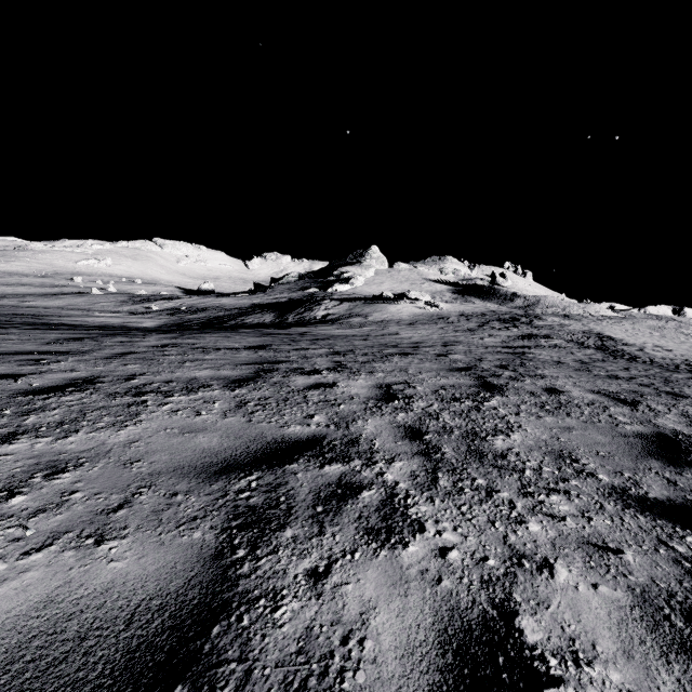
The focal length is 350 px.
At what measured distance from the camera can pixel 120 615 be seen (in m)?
1.34

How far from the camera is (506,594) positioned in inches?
63.3

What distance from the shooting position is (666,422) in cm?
468

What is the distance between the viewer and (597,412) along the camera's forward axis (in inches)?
193

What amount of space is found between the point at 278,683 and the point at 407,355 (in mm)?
8737

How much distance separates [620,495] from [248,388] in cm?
403

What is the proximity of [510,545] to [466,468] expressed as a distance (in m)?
0.91

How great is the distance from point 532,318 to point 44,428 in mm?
33092

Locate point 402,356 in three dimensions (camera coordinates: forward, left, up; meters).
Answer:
(9.32, -1.53, -0.28)

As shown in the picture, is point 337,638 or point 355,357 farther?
point 355,357

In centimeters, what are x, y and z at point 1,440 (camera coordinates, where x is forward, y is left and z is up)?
(266, 265, -73)

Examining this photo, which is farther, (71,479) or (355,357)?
(355,357)

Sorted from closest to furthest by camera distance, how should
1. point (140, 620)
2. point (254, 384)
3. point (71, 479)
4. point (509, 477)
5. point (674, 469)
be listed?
point (140, 620)
point (71, 479)
point (509, 477)
point (674, 469)
point (254, 384)

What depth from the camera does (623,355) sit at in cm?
1507

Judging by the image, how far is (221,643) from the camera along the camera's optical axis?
4.17ft

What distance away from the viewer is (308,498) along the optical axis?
2.24 m

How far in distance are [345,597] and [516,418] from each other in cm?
353

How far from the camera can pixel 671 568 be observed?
6.11 ft

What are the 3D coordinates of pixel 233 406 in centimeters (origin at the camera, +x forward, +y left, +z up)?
(394, 129, -68)

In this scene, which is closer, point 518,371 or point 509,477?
point 509,477

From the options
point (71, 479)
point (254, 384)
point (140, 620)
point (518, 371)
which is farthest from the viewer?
point (518, 371)

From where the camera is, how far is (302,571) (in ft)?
5.38

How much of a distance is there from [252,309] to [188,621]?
123 ft
